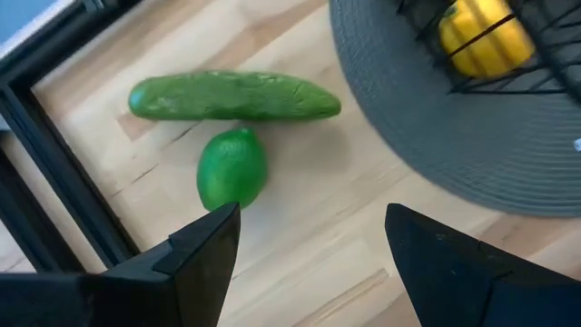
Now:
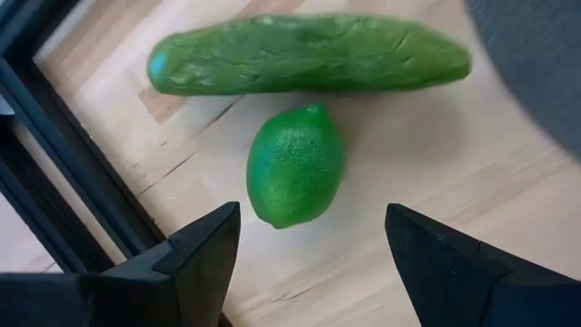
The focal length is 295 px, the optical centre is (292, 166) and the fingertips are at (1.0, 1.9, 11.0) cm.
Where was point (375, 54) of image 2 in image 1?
[281, 97]
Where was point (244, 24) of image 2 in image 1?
[200, 75]
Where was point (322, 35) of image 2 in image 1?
[250, 84]
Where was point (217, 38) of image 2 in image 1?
[182, 82]
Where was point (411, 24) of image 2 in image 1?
[303, 81]
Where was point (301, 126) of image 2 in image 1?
[236, 141]
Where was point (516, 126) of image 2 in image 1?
[377, 147]
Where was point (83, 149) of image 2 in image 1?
[67, 160]
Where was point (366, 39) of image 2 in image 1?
[276, 88]
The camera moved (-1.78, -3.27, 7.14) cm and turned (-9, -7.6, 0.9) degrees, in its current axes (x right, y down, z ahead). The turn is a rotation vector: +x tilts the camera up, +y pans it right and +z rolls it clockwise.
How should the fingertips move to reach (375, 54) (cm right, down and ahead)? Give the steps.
Match in image 1: (281, 97)
Lens distortion: small
Corrected for the turn = (281, 97) rotated by (9, 7.6, -0.9) degrees = (319, 45)
Parallax in x = 319 - 375 = -56 px
Pixels from centre = 319 - 292 = 27 px
Depth = (focal length * move right - pixels from centre * move ahead) / parallax = (295 * (-1.78) - 27 * 7.14) / (-56) = (-525.1 - 192.78) / (-56) = -717.88 / (-56) = 12.8 cm
Right of the camera = (x - centre x) * depth / focal length = (375 - 292) * 12.8 / 295 = 3.6 cm
Down from the camera = (y - centre y) * depth / focal length = (54 - 166) * 12.8 / 295 = -4.9 cm
Offset = (right, down, depth) - fingertips = (3.6, -4.9, 12.8) - (1.0, 1.9, 11.0) = (2.6, -6.8, 1.8) cm
Between the fingers? no
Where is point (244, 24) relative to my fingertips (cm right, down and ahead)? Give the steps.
Match in image 1: (200, 75)
Lens distortion: small
Corrected for the turn = (200, 75) rotated by (9, 7.6, -0.9) degrees = (235, 26)
Parallax in x = 235 - 244 = -9 px, too small to triangulate
Estimated depth ~ 14.0 cm
Right of the camera = (x - centre x) * depth / focal length = (244 - 292) * 14.0 / 295 = -2.3 cm
Down from the camera = (y - centre y) * depth / focal length = (24 - 166) * 14.0 / 295 = -6.7 cm
Offset = (right, down, depth) - fingertips = (-2.3, -6.7, 14.0) - (1.0, 1.9, 11.0) = (-3.3, -8.6, 3.0) cm
Between the fingers? no
